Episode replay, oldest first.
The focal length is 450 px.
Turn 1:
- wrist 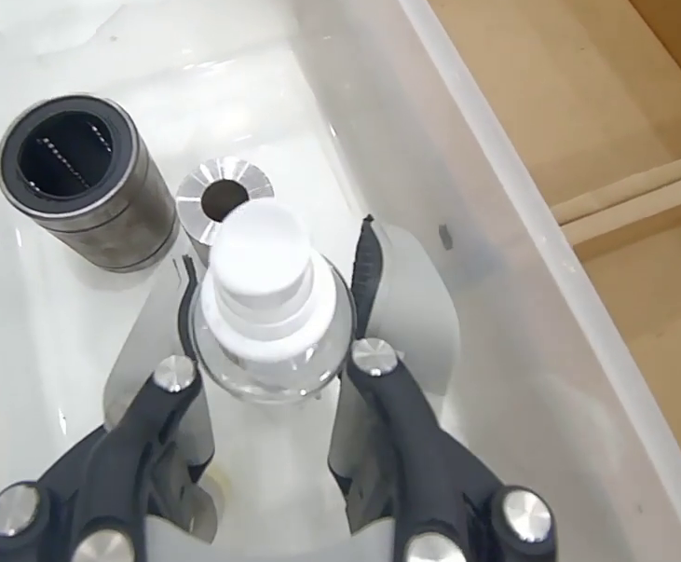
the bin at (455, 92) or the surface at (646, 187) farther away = the surface at (646, 187)
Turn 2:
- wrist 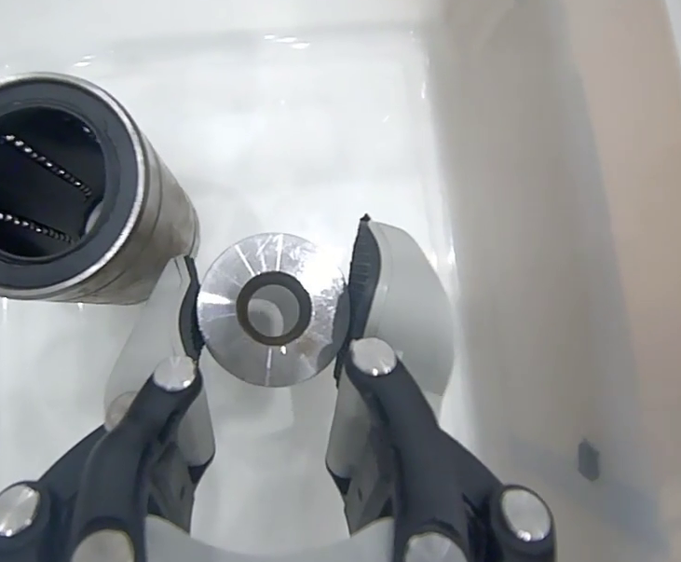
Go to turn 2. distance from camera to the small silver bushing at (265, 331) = 10.9 cm
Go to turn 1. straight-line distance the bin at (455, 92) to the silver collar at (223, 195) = 9.1 cm
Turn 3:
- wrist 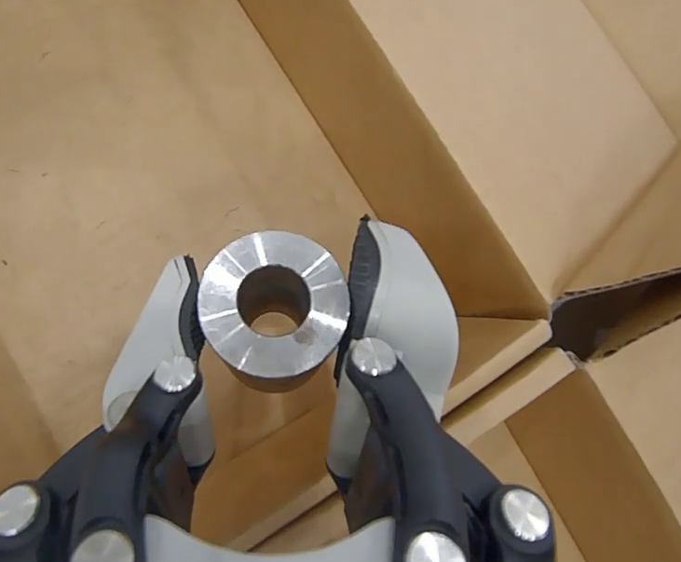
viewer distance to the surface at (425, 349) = 10.0 cm
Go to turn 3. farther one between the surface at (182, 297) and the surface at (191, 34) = the surface at (191, 34)
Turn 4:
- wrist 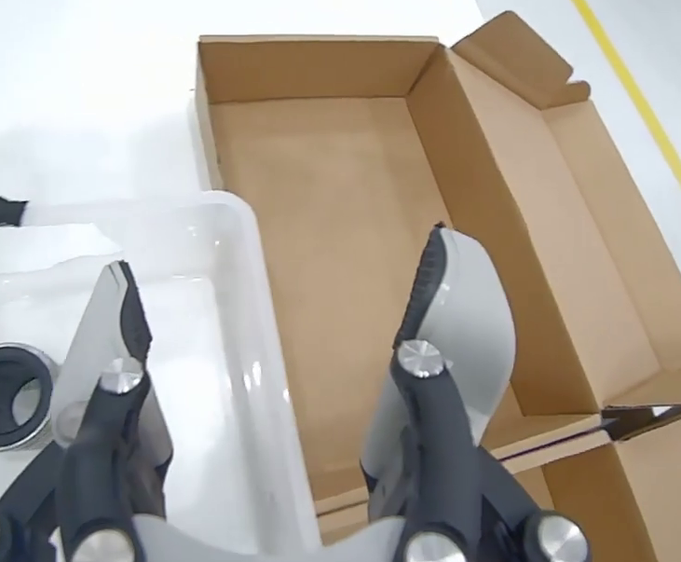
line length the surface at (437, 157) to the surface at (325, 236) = 13.4 cm
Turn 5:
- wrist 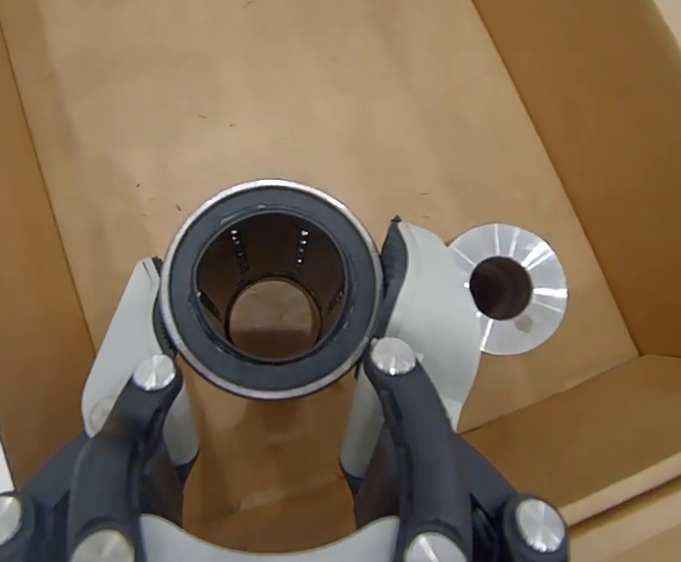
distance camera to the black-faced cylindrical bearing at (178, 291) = 10.3 cm
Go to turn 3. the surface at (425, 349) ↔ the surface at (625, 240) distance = 11.0 cm
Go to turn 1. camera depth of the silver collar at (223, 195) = 17.0 cm
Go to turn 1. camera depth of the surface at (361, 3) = 16.3 cm
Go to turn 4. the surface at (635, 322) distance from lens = 44.8 cm
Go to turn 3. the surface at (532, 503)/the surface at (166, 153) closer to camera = the surface at (532, 503)
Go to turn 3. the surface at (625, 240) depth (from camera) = 16.5 cm
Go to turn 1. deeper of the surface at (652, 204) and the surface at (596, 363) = the surface at (652, 204)
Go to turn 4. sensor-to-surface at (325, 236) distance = 35.5 cm
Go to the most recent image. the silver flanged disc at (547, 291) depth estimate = 13.1 cm
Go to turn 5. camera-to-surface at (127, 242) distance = 17.1 cm
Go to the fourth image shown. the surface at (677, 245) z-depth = 143.1 cm
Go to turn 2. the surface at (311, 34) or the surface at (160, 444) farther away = the surface at (311, 34)
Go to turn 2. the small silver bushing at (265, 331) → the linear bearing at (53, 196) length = 6.8 cm
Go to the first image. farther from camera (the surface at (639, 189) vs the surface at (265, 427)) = the surface at (265, 427)
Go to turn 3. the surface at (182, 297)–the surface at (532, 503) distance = 8.1 cm
